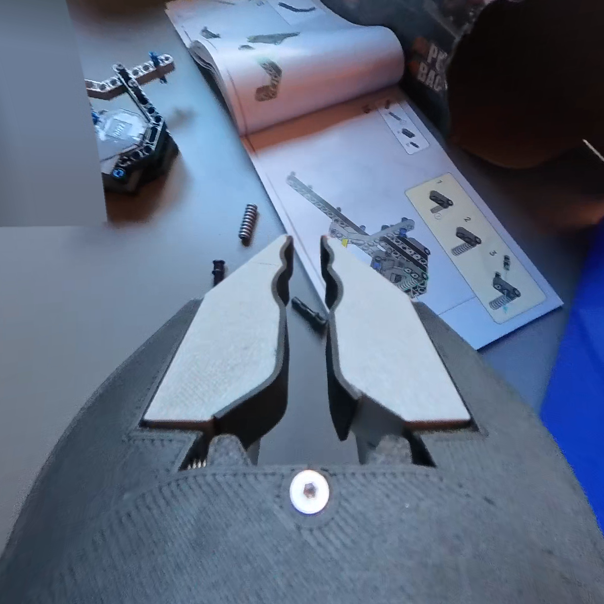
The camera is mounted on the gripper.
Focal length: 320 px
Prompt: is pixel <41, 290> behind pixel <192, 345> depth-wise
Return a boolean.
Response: True

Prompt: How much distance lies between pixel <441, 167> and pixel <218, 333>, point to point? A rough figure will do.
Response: Roughly 8 inches.

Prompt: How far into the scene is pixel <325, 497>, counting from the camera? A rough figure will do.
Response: Roughly 2 inches.

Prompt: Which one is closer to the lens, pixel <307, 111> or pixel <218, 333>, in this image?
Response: Pixel <218, 333>.

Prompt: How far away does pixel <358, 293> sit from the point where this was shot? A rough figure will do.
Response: Roughly 4 inches.

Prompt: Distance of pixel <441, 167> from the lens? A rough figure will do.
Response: Roughly 8 inches.

